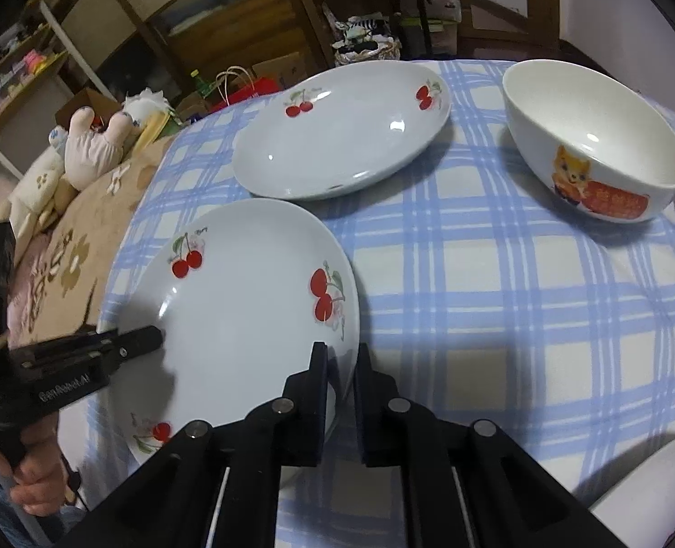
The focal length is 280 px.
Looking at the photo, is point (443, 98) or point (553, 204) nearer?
point (553, 204)

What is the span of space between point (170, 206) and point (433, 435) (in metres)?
0.286

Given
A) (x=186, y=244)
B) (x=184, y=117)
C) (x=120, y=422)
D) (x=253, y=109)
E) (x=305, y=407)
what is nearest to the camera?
(x=305, y=407)

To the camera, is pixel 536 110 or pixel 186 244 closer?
pixel 536 110

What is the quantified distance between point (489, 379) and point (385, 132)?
186 mm

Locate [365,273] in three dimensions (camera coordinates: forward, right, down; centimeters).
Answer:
(15.0, 1.5, 0.0)

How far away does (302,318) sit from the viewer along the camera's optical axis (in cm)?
15.1

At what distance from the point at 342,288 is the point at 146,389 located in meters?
0.159

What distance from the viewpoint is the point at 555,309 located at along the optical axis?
0.107 m

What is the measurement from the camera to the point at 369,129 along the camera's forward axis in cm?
20.7

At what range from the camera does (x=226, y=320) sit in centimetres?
17.0

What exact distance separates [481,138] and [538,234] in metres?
0.089

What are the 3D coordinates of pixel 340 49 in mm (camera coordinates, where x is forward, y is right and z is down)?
(848, 12, -892)

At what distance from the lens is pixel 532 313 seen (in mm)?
111

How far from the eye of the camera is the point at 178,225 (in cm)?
22.5

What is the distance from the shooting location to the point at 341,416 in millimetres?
121

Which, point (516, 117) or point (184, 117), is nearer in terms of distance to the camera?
point (516, 117)

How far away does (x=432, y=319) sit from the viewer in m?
0.127

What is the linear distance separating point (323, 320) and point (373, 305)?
2.7 cm

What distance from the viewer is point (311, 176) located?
0.203 metres

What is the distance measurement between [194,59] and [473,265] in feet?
4.985

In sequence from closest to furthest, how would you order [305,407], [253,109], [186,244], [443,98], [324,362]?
[305,407] → [324,362] → [443,98] → [186,244] → [253,109]

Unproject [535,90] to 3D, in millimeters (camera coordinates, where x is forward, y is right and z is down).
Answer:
(123, 134, -126)
